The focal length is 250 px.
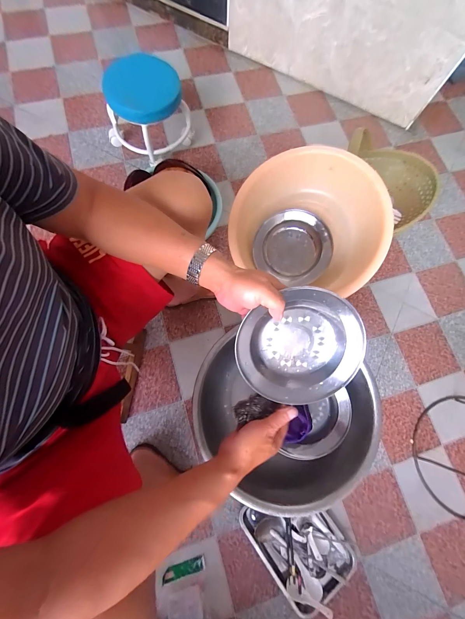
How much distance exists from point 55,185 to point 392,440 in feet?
3.377

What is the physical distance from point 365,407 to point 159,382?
57.9 cm

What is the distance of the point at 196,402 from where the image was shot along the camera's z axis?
50.3 cm

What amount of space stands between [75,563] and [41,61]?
177.8cm

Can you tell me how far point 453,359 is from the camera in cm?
85.4

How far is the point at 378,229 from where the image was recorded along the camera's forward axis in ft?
1.810

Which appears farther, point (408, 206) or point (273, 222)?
point (408, 206)

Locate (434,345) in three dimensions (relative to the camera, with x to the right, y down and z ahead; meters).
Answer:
(0.704, 0.124, 0.865)

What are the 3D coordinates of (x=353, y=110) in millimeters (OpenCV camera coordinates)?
(532, -876, 1096)

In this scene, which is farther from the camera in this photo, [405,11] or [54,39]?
[54,39]

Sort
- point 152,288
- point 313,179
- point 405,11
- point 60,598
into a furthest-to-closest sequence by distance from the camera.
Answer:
point 405,11, point 313,179, point 152,288, point 60,598

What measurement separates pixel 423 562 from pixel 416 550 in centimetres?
2.9

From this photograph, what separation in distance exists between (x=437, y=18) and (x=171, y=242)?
1.167 meters

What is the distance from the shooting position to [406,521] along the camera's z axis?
73.4 cm

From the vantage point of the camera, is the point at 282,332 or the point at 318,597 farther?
the point at 318,597

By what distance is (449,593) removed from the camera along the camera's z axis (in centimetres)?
69.6

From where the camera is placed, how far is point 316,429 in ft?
1.754

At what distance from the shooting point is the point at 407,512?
73.9 cm

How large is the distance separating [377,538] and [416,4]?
161.2 cm

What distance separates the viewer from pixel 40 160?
0.893 ft

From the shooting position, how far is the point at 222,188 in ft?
3.199

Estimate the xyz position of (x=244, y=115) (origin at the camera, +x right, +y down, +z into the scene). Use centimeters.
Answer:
(5.0, -82.3, 105.4)

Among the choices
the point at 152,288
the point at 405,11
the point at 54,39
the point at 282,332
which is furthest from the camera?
the point at 54,39
